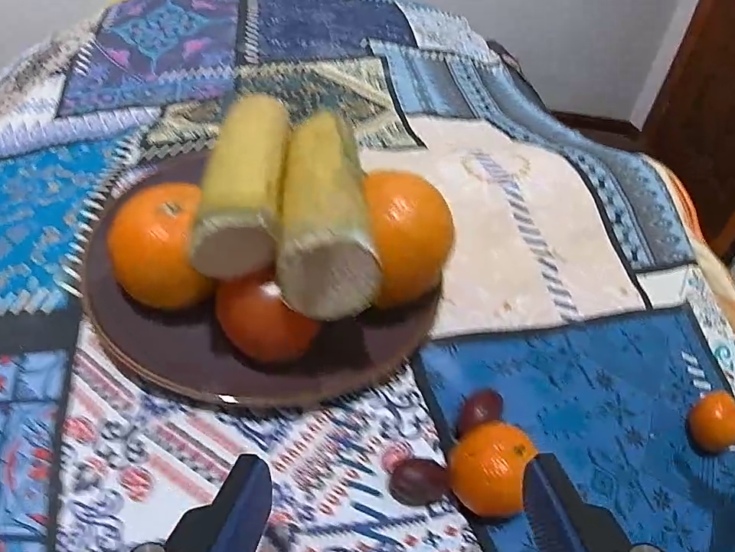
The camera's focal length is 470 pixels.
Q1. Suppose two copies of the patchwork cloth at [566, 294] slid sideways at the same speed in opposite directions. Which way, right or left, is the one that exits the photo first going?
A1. right

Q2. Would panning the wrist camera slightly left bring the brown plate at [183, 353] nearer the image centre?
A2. yes

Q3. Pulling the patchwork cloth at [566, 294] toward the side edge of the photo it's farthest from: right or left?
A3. left

